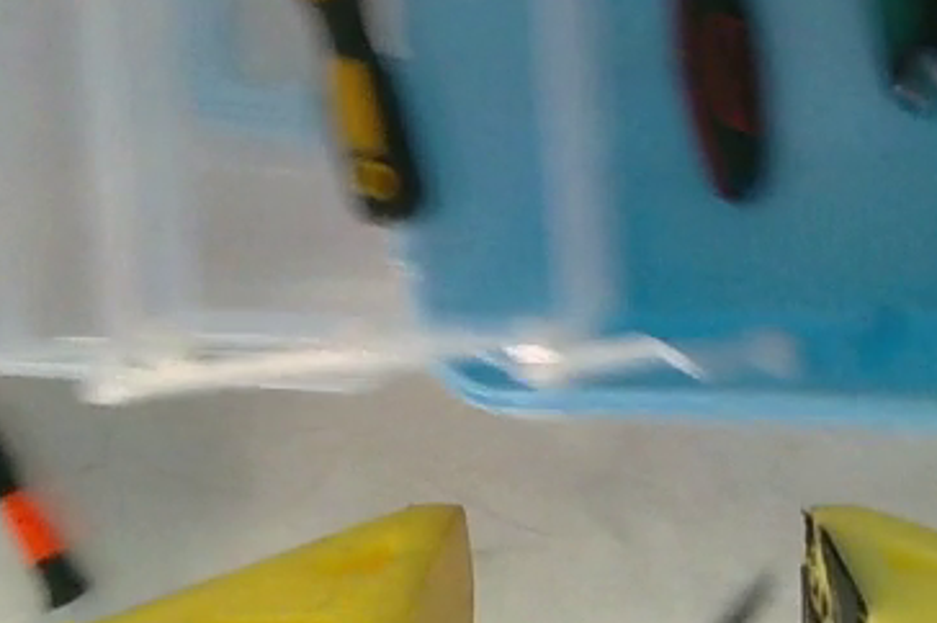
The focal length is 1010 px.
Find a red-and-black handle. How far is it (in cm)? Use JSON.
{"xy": [714, 16], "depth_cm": 25.8}
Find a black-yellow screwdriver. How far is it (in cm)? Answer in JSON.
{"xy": [364, 106], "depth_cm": 22.0}
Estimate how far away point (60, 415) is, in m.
0.397
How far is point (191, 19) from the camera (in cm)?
35.9
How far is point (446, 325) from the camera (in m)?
0.224
